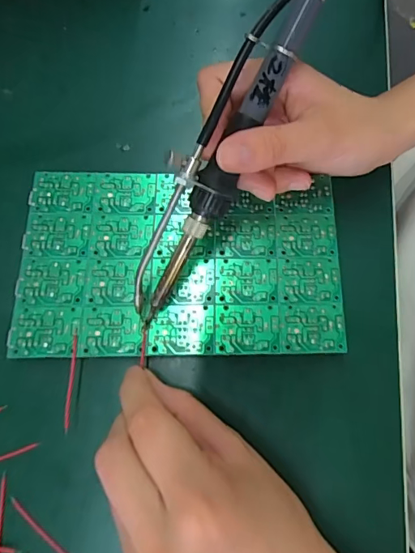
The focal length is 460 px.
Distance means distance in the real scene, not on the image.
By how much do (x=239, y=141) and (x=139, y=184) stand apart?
0.285ft

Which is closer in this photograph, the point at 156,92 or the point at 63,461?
the point at 63,461

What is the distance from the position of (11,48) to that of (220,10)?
0.150m

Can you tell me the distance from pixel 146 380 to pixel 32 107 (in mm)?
190

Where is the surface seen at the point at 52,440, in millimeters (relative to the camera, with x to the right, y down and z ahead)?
(-76, 77, 258)

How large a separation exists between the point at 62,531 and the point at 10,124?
8.93 inches

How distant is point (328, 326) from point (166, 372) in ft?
0.297

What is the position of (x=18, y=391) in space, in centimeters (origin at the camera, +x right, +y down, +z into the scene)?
(-9.6, 5.5, 26.2)

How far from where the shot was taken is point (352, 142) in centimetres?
21.4

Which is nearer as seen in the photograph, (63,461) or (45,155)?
(63,461)

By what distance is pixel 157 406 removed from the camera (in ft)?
0.695

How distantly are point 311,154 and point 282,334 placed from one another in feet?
0.320

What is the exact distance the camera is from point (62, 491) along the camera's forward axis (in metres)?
0.255

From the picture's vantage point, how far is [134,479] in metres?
0.199

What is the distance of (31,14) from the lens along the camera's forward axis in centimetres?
31.1

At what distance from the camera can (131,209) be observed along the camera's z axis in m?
0.266

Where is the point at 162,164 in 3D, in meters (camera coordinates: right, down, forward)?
(-0.028, -0.074, 0.285)

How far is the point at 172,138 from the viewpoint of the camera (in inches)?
11.39

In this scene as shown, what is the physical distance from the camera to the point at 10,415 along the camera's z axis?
0.856 feet

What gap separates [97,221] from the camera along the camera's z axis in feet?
0.869
